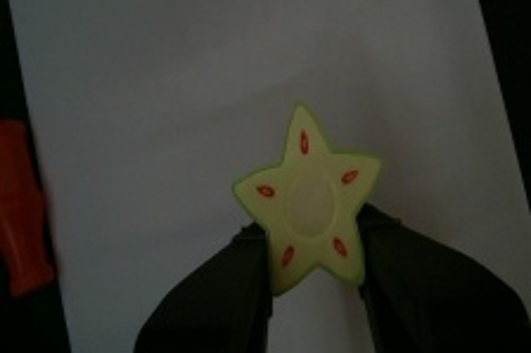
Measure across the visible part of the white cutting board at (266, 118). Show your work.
Real span ~ 27.6 cm
Edges: (42, 161), (494, 75)
Span in pixels = sqrt((494 - 42)**2 + (161 - 75)**2) = 460 px
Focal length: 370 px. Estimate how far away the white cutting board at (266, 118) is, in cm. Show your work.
Depth = focal length * real span / span in pixels = 370 * 27.6 / 460 = 22.2 cm
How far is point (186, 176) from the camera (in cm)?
22.4
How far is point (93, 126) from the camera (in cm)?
22.9
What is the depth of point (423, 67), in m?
0.213
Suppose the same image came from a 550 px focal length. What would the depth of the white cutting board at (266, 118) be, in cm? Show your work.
Depth = focal length * real span / span in pixels = 550 * 27.6 / 460 = 33.0 cm
